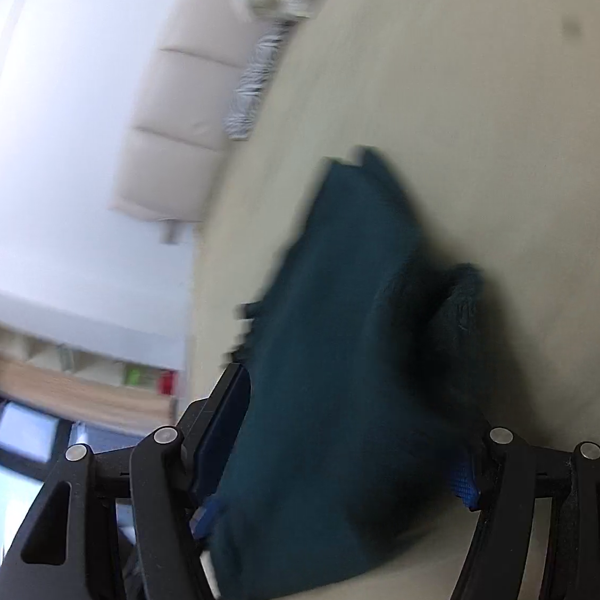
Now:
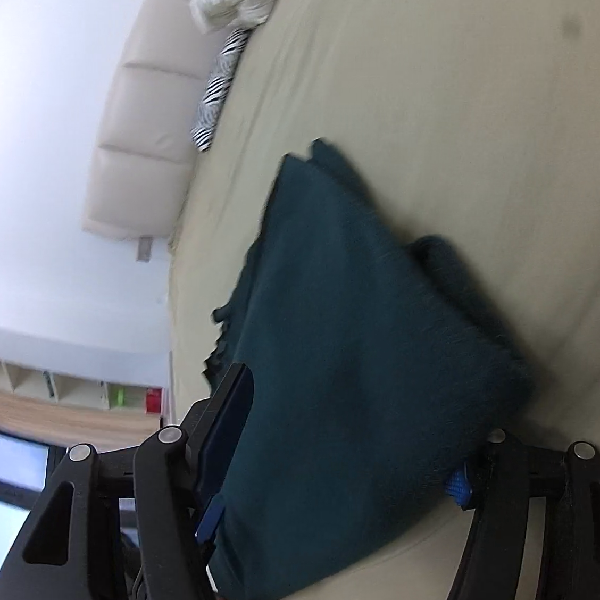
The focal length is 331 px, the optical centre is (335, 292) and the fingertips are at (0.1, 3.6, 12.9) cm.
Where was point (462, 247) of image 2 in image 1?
[504, 280]
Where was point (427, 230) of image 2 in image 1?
[471, 257]
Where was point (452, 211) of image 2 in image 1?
[503, 240]
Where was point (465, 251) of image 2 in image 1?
[506, 285]
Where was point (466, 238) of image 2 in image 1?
[511, 271]
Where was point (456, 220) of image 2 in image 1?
[505, 250]
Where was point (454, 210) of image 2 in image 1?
[504, 239]
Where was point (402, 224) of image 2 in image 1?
[448, 247]
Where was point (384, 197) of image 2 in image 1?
[433, 215]
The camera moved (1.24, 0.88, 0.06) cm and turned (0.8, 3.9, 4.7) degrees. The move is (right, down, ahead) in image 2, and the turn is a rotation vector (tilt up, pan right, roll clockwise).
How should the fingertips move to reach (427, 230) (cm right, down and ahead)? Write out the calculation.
In image 1: (471, 257)
Lens distortion: too large to triangulate
Depth by eye ≈ 15.6 cm
Right of the camera ≈ 4.5 cm
Down from the camera ≈ -3.0 cm
From the fingertips = (right, down, depth) - fingertips = (4.5, -3.0, 15.6) - (0.1, 3.6, 12.9) = (4.4, -6.6, 2.7) cm
Between the fingers? no
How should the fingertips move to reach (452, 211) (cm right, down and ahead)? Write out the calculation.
In image 1: (503, 240)
Lens distortion: too large to triangulate
Depth by eye ≈ 14.3 cm
Right of the camera ≈ 5.5 cm
Down from the camera ≈ -3.7 cm
From the fingertips = (right, down, depth) - fingertips = (5.5, -3.7, 14.3) - (0.1, 3.6, 12.9) = (5.4, -7.3, 1.4) cm
Between the fingers? no
